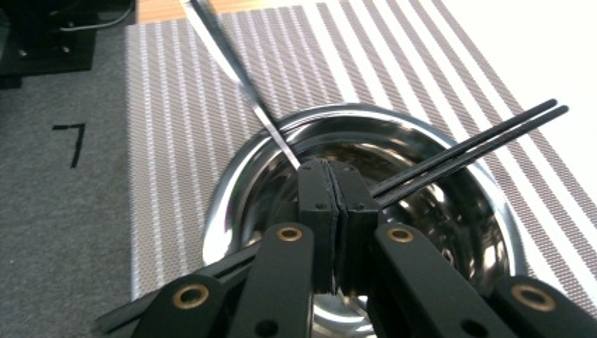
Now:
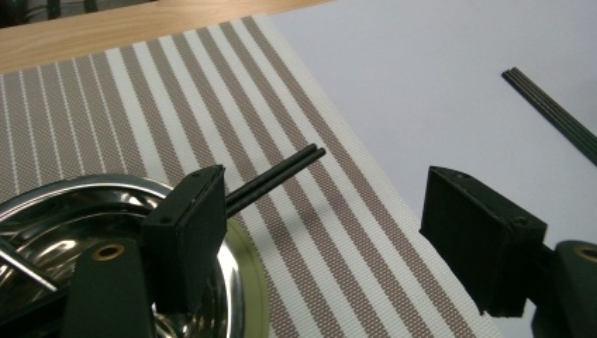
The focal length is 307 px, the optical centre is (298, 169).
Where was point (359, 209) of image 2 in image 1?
[557, 184]
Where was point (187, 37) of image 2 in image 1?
[376, 3]
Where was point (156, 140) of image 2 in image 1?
[356, 88]
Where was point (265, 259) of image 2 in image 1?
hidden
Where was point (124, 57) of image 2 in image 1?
[320, 12]
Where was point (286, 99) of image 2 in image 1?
[474, 71]
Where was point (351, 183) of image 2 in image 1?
[547, 159]
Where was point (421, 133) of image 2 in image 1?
out of view
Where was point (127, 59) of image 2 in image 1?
[323, 15]
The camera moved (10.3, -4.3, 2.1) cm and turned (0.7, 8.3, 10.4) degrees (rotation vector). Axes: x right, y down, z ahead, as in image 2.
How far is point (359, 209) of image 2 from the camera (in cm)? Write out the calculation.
Match in image 1: (557, 184)
Lens distortion: small
With the camera's turn undone = (557, 184) rotated by (-0.7, -8.3, -10.4) degrees = (488, 148)
Disparity in x = 488 - 359 = 129 px
Pixels from centre = 488 - 298 = 190 px
Depth = (focal length · move right - pixels from centre · move ahead) / disparity = (307 · 10.3 - 190 · 2.1) / 129 = (3162.1 - 399) / 129 = 2763.1 / 129 = 21.4 cm
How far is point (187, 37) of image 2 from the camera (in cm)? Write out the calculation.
Match in image 1: (376, 3)
Lens distortion: small
With the camera's turn undone = (376, 3) rotated by (-0.7, -8.3, -10.4) degrees = (300, 4)
Disparity in x = 300 - 187 = 113 px
Pixels from centre = 300 - 298 = 2 px
Depth = (focal length · move right - pixels from centre · move ahead) / disparity = (307 · 10.3 - 2 · 2.1) / 113 = (3162.1 - 4.2) / 113 = 3157.9 / 113 = 27.9 cm
